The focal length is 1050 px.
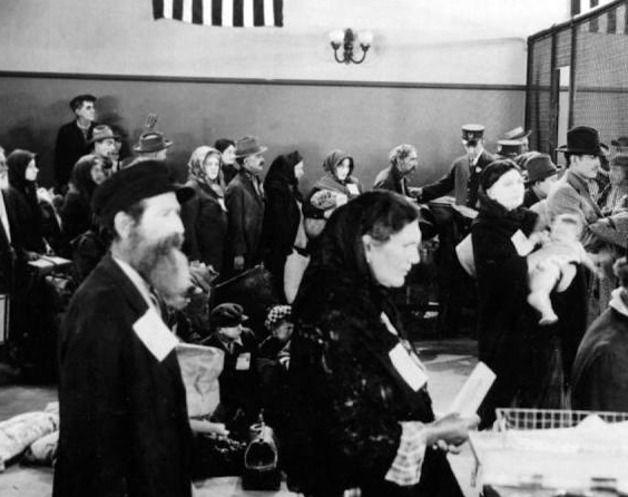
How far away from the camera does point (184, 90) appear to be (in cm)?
1299

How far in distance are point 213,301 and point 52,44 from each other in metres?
6.95

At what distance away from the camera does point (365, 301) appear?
9.01ft

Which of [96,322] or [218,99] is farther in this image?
[218,99]

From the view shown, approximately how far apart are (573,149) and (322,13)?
6.93 meters

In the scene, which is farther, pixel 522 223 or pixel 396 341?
pixel 522 223

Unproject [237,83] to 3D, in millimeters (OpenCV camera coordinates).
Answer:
(-923, -2017, 13004)

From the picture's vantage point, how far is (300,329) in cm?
277

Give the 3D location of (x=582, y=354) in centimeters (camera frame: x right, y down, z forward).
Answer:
(80, 32, 308)

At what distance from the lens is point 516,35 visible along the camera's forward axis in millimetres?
12828

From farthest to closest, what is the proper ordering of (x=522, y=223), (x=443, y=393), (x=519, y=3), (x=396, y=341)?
(x=519, y=3) > (x=443, y=393) > (x=522, y=223) > (x=396, y=341)

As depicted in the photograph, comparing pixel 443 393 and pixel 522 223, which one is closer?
pixel 522 223

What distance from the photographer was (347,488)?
272 centimetres

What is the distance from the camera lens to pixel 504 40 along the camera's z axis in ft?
42.1

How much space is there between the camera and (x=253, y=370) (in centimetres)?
606

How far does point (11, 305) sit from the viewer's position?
8.35 meters

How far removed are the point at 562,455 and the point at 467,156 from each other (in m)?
8.67

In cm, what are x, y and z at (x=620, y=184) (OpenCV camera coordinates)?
(204, -43, 690)

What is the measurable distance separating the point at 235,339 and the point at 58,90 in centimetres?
763

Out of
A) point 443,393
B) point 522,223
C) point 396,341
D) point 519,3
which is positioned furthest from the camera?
point 519,3

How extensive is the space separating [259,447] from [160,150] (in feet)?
12.7

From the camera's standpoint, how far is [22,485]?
18.8 feet

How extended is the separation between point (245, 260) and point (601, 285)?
3914 mm
